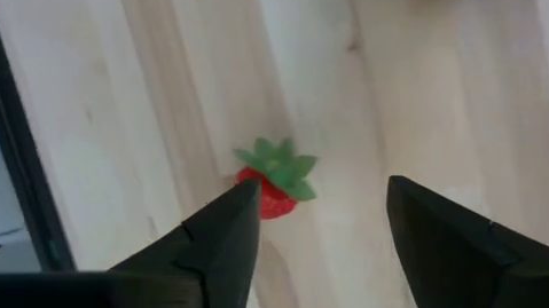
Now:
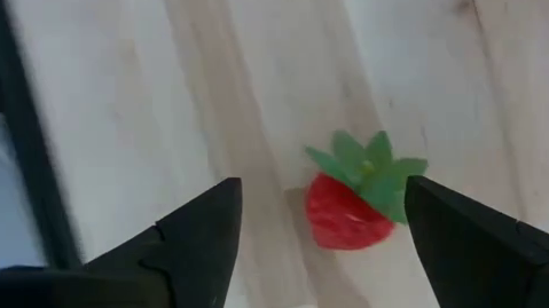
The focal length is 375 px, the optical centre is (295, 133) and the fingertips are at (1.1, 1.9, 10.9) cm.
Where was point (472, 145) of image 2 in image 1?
[354, 147]
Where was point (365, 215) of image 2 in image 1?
[274, 195]
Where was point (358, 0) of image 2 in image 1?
[280, 38]
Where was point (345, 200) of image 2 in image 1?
[263, 184]
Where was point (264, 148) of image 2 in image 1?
[207, 143]
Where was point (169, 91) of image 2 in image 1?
[132, 98]
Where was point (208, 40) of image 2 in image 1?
[164, 62]
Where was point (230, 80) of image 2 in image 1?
[182, 92]
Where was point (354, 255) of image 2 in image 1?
[269, 223]
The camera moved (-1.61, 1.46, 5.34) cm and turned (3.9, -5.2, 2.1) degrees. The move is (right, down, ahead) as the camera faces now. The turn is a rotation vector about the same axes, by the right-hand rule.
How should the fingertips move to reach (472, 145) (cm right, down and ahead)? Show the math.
Match in image 1: (354, 147)
Lens distortion: small
With the camera's turn undone = (354, 147) rotated by (-3.9, 5.2, -2.1) degrees = (391, 170)
Disparity in x = 391 - 472 = -81 px
Pixels from centre = 391 - 295 = 96 px
Depth = (focal length × move right - pixels from centre × move ahead) / disparity = (375 × (-1.61) - 96 × 5.34) / (-81) = (-603.75 - 512.64) / (-81) = -1116.39 / (-81) = 13.8 cm
Right of the camera = (x - centre x) × depth / focal length = (472 - 295) × 13.8 / 375 = 6.5 cm
Down from the camera = (y - centre y) × depth / focal length = (145 - 133) × 13.8 / 375 = 0.4 cm
From the fingertips = (right, down, depth) - fingertips = (6.5, 0.4, 13.8) - (1.1, 1.9, 10.9) = (5.4, -1.5, 2.9) cm
Between the fingers? no
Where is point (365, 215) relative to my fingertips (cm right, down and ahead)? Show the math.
Match in image 1: (274, 195)
Lens distortion: small
With the camera's turn undone = (274, 195) rotated by (-3.9, 5.2, -2.1) degrees = (311, 222)
Disparity in x = 311 - 365 = -54 px
Pixels from centre = 311 - 295 = 16 px
Depth = (focal length × move right - pixels from centre × move ahead) / disparity = (375 × (-1.61) - 16 × 5.34) / (-54) = (-603.75 - 85.44) / (-54) = -689.19 / (-54) = 12.8 cm
Right of the camera = (x - centre x) × depth / focal length = (365 - 295) × 12.8 / 375 = 2.4 cm
Down from the camera = (y - centre y) × depth / focal length = (215 - 133) × 12.8 / 375 = 2.8 cm
From the fingertips = (right, down, depth) - fingertips = (2.4, 2.8, 12.8) - (1.1, 1.9, 10.9) = (1.3, 0.9, 1.9) cm
Between the fingers? maybe
